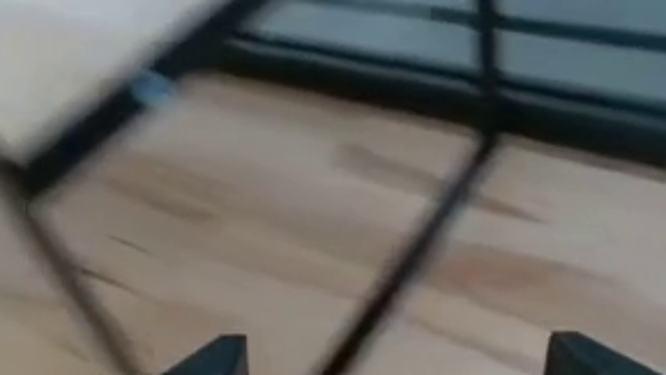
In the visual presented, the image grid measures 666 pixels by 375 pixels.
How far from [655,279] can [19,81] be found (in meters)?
0.22

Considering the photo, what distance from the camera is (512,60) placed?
0.37m

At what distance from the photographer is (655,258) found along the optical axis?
27.9cm

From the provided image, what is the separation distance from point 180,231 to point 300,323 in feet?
0.28

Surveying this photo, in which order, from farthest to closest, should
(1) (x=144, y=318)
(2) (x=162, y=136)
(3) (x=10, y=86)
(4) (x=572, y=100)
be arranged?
1. (2) (x=162, y=136)
2. (4) (x=572, y=100)
3. (1) (x=144, y=318)
4. (3) (x=10, y=86)

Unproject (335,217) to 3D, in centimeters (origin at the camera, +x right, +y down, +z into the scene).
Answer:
(0.1, 1.4, 33.0)

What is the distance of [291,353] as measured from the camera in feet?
0.91

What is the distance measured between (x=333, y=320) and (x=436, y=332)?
4.0cm

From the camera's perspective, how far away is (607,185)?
1.027 feet

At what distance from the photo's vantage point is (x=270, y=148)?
1.235ft

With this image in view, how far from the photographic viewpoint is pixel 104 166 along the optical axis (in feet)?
1.28

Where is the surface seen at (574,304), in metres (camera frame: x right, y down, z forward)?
(0.089, 0.043, 0.270)

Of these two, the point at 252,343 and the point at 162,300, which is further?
the point at 162,300

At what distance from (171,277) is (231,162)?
0.254 ft

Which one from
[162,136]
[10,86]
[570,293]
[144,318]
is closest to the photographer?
[10,86]

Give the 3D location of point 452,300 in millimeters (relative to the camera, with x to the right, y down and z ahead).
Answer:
(46, 43, 282)

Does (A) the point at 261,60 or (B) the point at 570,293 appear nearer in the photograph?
(B) the point at 570,293

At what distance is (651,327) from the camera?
0.26 meters

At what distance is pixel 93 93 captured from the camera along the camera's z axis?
152 millimetres

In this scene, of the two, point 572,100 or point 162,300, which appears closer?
point 162,300

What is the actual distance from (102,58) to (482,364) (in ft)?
0.55

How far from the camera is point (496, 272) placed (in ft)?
0.95
